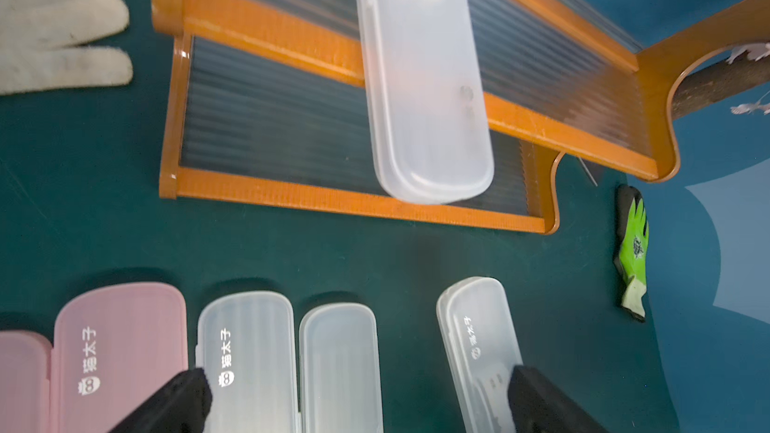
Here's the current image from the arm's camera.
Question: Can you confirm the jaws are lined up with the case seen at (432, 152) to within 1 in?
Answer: No.

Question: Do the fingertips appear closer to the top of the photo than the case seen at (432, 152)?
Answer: No.

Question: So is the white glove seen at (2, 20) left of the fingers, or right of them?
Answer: left

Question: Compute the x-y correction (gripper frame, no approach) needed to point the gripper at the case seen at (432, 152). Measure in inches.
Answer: right 1.4, then up 1.4

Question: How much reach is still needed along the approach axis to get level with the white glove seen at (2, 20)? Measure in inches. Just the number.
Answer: 7.0

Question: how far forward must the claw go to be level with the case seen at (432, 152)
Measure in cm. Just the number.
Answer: 8.7

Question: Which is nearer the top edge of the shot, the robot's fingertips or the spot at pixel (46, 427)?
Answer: The robot's fingertips.

